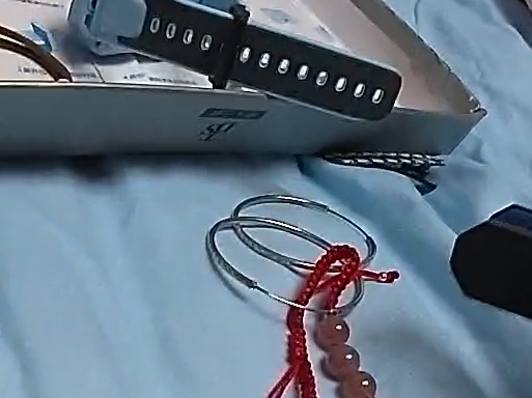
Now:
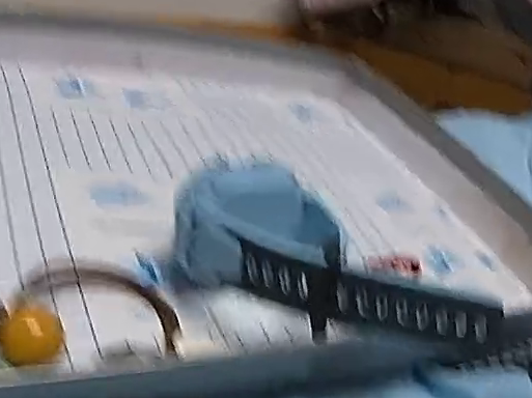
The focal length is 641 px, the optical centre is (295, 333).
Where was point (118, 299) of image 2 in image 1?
[12, 56]
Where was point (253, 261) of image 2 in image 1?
[156, 19]
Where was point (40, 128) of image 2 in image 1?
out of view
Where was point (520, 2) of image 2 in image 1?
out of view
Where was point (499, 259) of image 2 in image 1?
hidden
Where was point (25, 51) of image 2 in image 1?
out of view
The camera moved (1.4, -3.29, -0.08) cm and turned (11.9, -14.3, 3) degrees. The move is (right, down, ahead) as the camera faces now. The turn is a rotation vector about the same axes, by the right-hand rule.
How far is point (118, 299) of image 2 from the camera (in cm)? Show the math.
In image 1: (12, 56)
Lens distortion: too large to triangulate
Estimated depth ≈ 21.0 cm
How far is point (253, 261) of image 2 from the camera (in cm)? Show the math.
In image 1: (156, 19)
Lens distortion: too large to triangulate
Estimated depth ≈ 19.4 cm
